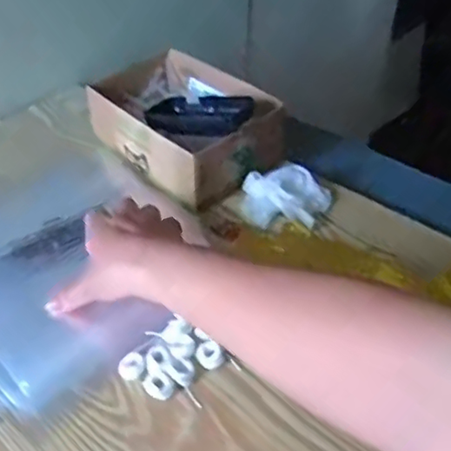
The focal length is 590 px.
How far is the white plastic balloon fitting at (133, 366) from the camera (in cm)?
45.2
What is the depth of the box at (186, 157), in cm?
63.4
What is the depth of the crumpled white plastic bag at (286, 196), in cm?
57.7
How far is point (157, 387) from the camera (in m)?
0.432
